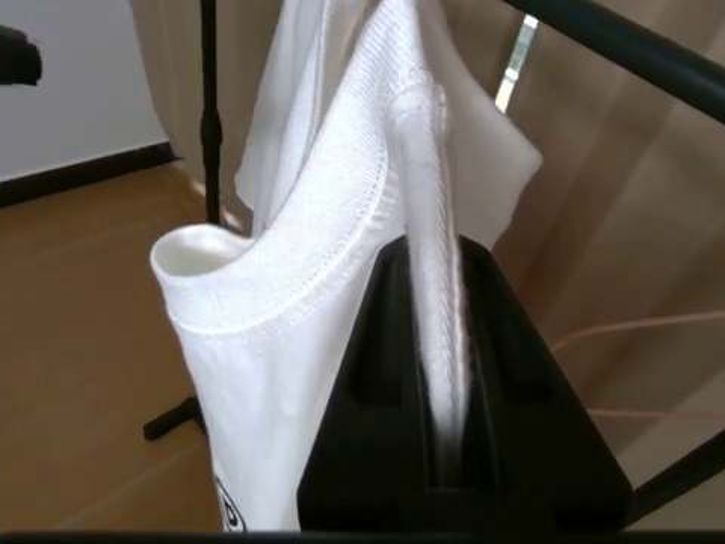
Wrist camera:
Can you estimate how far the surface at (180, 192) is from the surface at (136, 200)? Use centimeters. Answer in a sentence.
The surface at (136, 200) and the surface at (180, 192) sit about 14 cm from each other.
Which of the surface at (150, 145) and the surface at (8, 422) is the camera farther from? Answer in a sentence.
Between the surface at (150, 145) and the surface at (8, 422), the more distant from the lens is the surface at (150, 145).
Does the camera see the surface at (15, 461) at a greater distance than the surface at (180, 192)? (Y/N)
N
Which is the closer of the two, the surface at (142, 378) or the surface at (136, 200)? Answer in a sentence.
In the comparison between the surface at (142, 378) and the surface at (136, 200), the closer to the camera is the surface at (142, 378).
